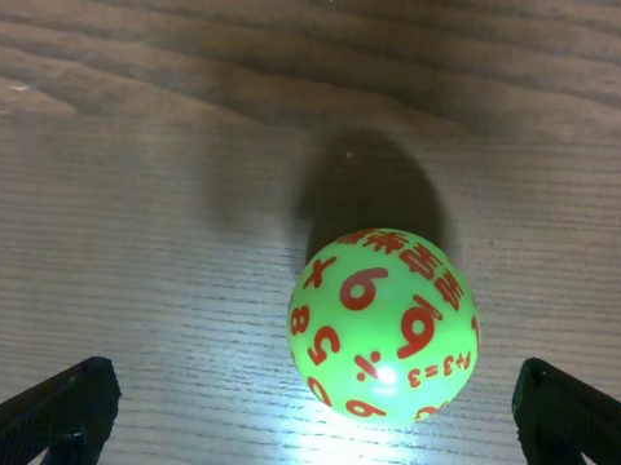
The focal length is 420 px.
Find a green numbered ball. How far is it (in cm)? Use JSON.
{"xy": [384, 328], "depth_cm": 11.8}
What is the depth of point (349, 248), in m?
0.13
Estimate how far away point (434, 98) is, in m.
0.17
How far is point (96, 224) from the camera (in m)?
0.18
